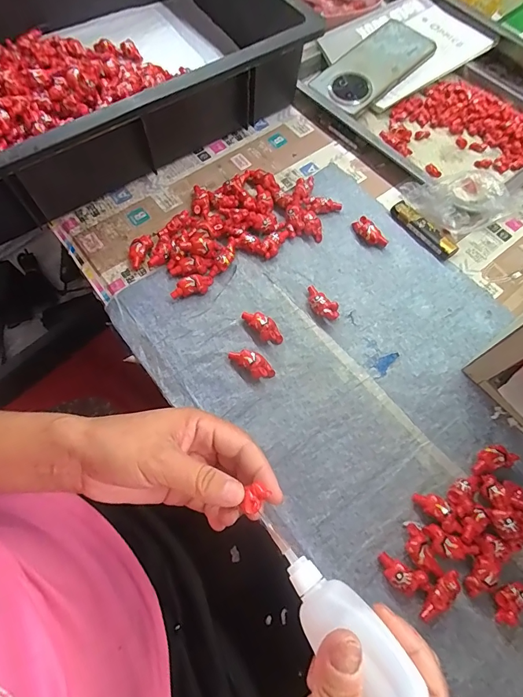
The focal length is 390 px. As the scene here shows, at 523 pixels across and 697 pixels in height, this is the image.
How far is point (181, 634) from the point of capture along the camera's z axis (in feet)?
1.189

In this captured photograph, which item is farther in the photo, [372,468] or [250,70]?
[250,70]

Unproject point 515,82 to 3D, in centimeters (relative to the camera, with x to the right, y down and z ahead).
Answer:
(33.7, -35.3, 51.8)

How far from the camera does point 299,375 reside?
1.141 ft

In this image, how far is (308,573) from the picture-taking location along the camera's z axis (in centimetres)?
21.8

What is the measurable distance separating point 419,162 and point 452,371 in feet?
0.825

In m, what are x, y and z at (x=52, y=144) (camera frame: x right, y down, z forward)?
(-0.176, -0.171, 0.328)

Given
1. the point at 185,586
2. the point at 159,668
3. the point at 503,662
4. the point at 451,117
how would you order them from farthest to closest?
the point at 451,117
the point at 185,586
the point at 159,668
the point at 503,662

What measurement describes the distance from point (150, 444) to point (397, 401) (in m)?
0.211

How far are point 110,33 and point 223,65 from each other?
294mm

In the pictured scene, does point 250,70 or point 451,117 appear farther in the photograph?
point 451,117

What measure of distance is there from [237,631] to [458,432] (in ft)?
0.943

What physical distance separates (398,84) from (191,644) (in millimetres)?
654

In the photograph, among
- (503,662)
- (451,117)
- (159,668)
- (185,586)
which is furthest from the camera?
(451,117)

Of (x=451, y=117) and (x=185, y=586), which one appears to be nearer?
(x=185, y=586)

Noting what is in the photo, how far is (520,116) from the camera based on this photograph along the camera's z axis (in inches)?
18.30

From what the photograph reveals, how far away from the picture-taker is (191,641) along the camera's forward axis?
361 millimetres

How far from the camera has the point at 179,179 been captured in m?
0.436

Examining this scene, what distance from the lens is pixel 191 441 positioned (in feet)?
0.897

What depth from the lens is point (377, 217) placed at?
42.2 centimetres

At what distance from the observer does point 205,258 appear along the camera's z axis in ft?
1.254

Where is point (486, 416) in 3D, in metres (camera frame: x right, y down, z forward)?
(0.195, 0.059, 0.337)

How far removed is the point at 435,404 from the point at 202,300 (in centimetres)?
23.2
